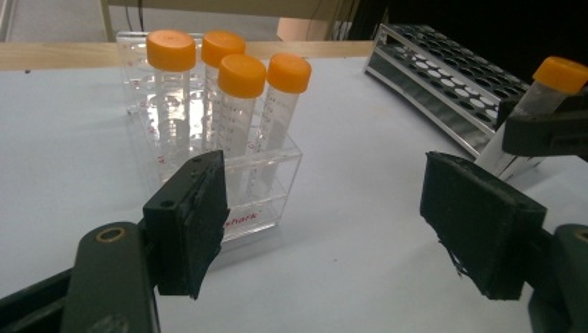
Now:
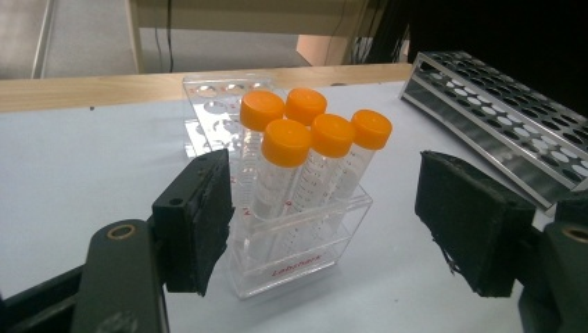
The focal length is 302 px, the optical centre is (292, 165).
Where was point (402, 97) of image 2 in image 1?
[366, 71]
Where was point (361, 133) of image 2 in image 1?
[278, 75]
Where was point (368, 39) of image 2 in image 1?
[348, 24]
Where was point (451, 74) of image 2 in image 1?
[414, 47]
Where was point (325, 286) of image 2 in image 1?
[262, 246]
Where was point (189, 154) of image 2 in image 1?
[132, 119]
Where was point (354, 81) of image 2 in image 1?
[320, 56]
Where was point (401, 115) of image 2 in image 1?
[363, 88]
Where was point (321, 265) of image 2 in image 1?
[260, 226]
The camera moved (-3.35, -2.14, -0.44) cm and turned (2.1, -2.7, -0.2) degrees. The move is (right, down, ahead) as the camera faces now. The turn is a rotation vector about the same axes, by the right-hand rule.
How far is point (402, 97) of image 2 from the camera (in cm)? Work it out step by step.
Same point in image 1: (366, 71)
Lens distortion: small
With the camera's turn undone = (366, 71) rotated by (-2.1, 2.7, 0.2) degrees = (381, 82)
Disparity in x = 381 − 402 = -21 px
Pixels from centre = 381 − 292 = 89 px
Depth = (focal length × move right − pixels from centre × move ahead) / disparity = (302 × (-3.35) − 89 × (-0.44)) / (-21) = (-1011.7 − (-39.16)) / (-21) = -972.54 / (-21) = 46.3 cm
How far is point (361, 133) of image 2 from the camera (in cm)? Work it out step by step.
Same point in image 1: (278, 75)
Lens distortion: small
With the camera's turn undone = (278, 75) rotated by (-2.1, 2.7, 0.2) degrees = (293, 87)
Disparity in x = 293 − 361 = -68 px
Pixels from centre = 293 − 292 = 1 px
Depth = (focal length × move right − pixels from centre × move ahead) / disparity = (302 × (-3.35) − 1 × (-0.44)) / (-68) = (-1011.7 − (-0.44)) / (-68) = -1011.26 / (-68) = 14.9 cm
